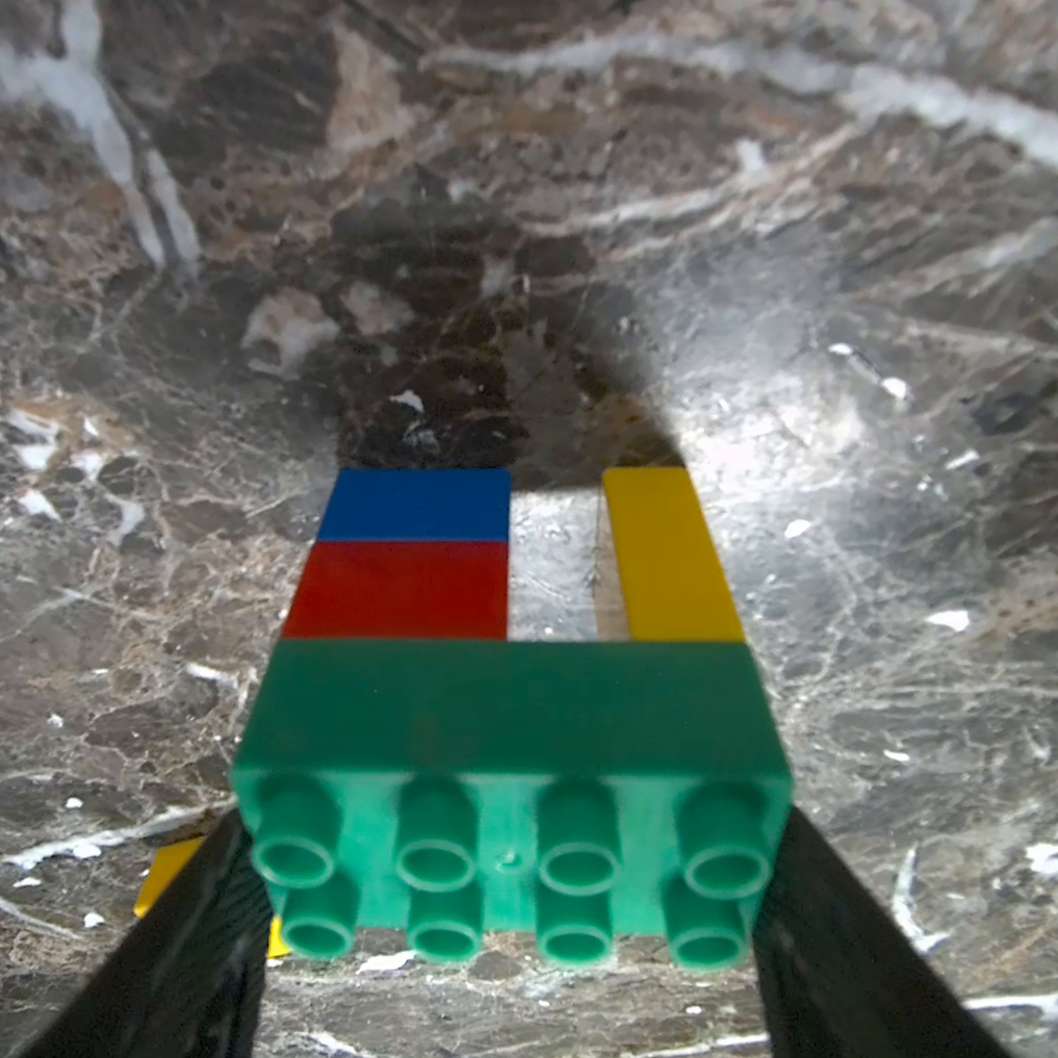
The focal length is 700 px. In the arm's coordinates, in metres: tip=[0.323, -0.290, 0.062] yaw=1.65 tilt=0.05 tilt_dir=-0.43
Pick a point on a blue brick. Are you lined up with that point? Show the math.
Blue brick: at (445, 505)
Going straight down, the gripper lands at: (495, 833)
Offset right in the picture ≈ -0.009 m
Offset up in the picture ≈ 0.026 m
Picture right, in the arm's axes = (cos(yaw), sin(yaw)) = (cos(1.65), sin(1.65)) = (-0.079, 0.997)
Picture up, in the arm's axes = (-sin(yaw), cos(yaw)) = (-0.997, -0.079)
Move = offset right · picture right + offset up · picture up = -0.009 · (-0.079, 0.997) + 0.026 · (-0.997, -0.079) = (-0.025, -0.011) m
Goal = tip + move = (0.323, -0.290) + (-0.025, -0.011) = (0.298, -0.301) m
Length of the move = √((-0.025)² + (-0.011)²) = 0.027 m
Lined up (within 0.02 m)? 0.027 ≥ 0.02, so no
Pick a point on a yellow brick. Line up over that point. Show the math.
Yellow brick: at (668, 562)
Going straight down, the gripper lands at: (495, 833)
Offset right in the picture ≈ 0.025 m
Offset up in the picture ≈ 0.025 m
Picture right, in the arm's axes = (cos(yaw), sin(yaw)) = (cos(1.65), sin(1.65)) = (-0.079, 0.997)
Picture up, in the arm's axes = (-sin(yaw), cos(yaw)) = (-0.997, -0.079)
Move = offset right · picture right + offset up · picture up = 0.025 · (-0.079, 0.997) + 0.025 · (-0.997, -0.079) = (-0.027, 0.023) m
Goal = tip + move = (0.323, -0.290) + (-0.027, 0.023) = (0.296, -0.267) m
Length of the move = √((-0.027)² + 0.023²) = 0.035 m
Lined up before the move (within 0.02 m)? 0.035 ≥ 0.02, so no
